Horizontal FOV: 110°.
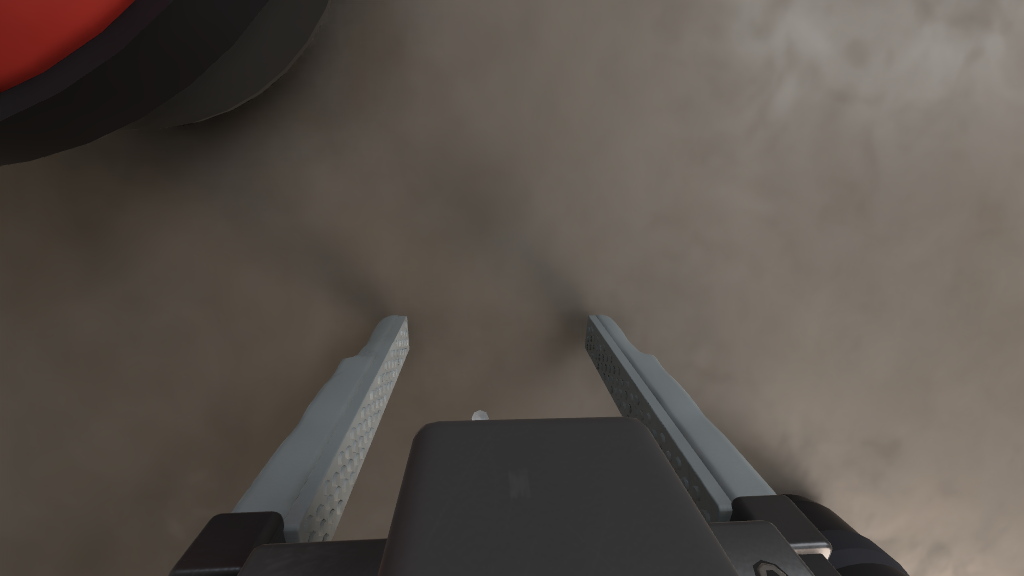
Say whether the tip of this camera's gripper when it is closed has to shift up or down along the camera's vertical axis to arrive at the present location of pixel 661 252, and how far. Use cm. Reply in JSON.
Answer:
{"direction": "up", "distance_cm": 3.7}

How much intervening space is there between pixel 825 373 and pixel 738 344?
52 mm

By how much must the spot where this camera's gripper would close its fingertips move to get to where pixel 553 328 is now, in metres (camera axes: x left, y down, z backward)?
(-0.026, 0.000, -0.011)

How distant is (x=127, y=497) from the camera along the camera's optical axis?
180 mm

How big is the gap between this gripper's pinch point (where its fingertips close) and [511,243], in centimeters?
4.1

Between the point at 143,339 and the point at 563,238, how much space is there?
0.20 meters

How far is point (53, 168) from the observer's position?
154 mm

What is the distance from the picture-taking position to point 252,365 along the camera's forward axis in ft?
0.57

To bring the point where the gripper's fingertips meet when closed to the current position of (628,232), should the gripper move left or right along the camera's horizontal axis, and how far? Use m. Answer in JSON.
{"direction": "right", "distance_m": 0.061}

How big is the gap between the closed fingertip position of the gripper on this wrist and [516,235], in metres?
0.04

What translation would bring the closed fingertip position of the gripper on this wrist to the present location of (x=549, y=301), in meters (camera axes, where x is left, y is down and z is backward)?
(-0.024, -0.014, -0.009)

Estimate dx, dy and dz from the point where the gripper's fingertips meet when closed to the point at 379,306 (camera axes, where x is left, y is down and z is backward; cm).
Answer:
(5.6, -1.1, -0.4)

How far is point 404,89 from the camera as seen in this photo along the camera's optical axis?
0.16 metres

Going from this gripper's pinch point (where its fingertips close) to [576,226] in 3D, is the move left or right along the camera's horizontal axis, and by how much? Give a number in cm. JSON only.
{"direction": "right", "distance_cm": 3.6}

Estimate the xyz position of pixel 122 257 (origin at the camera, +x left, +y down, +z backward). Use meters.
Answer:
(0.172, -0.013, -0.161)

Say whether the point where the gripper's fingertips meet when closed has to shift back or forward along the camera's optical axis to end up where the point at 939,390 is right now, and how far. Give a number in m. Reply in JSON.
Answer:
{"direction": "forward", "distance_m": 0.030}

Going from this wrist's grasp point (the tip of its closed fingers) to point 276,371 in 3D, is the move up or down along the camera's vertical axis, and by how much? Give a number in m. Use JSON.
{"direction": "down", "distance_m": 0.020}

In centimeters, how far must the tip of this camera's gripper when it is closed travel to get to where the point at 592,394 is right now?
6.1

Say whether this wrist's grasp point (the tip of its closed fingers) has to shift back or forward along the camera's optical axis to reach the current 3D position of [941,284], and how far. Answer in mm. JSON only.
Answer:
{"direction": "forward", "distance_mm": 19}

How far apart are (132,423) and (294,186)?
139 millimetres
